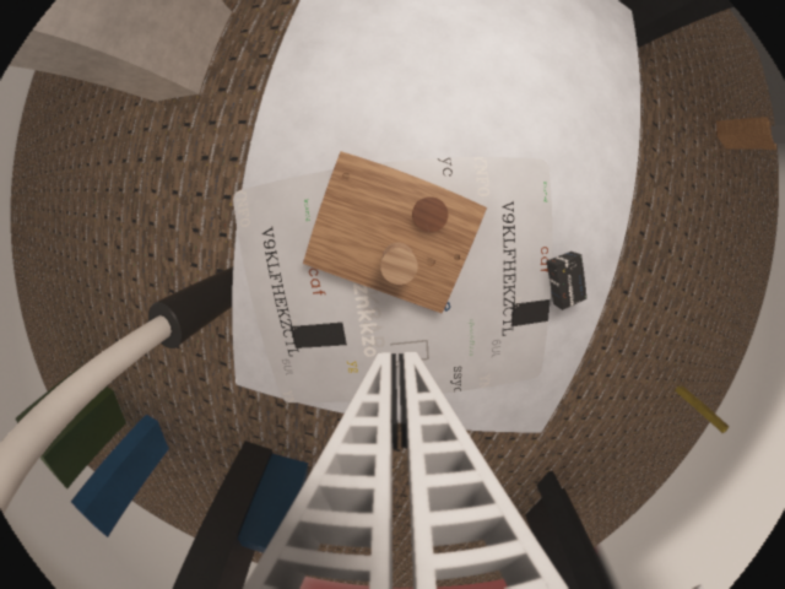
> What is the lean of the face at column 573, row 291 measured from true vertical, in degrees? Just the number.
90
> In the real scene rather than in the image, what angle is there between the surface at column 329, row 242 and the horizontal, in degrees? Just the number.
0
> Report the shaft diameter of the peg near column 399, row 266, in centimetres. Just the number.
4
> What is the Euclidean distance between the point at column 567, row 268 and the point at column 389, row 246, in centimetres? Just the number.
25
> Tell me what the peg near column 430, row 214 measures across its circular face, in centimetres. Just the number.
4
